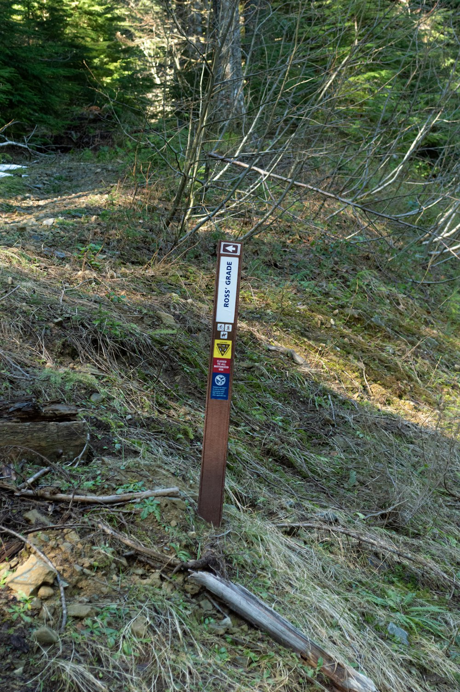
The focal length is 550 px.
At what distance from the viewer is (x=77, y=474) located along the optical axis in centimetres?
320

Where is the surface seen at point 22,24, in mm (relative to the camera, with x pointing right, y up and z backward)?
(-4062, 6292, -10805)

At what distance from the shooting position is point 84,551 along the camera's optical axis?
2693mm

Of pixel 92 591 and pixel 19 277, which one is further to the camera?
pixel 19 277

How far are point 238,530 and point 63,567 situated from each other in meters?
1.04

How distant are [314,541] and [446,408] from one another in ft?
11.8

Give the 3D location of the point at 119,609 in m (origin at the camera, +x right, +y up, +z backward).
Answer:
(-0.49, -1.18, -2.47)

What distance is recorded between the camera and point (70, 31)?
12070mm

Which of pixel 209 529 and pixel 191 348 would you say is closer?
pixel 209 529

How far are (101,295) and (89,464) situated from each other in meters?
2.47

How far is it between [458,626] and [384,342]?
4.77m

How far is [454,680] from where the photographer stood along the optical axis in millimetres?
2742

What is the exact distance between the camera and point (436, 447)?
4.83 m

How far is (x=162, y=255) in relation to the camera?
7.06 meters

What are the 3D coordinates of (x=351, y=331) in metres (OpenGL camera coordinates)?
(1.64, 0.20, -7.45)

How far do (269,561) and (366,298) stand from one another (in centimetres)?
595

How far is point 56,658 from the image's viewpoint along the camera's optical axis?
2.18 metres

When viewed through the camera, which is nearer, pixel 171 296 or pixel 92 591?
pixel 92 591

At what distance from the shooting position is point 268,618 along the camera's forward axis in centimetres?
262

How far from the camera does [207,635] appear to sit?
250 cm

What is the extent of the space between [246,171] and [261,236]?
7.38 ft

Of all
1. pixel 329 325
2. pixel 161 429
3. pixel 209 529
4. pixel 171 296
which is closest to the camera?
pixel 209 529

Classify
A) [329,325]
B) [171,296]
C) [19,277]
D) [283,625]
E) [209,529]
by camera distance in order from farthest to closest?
[329,325]
[171,296]
[19,277]
[209,529]
[283,625]
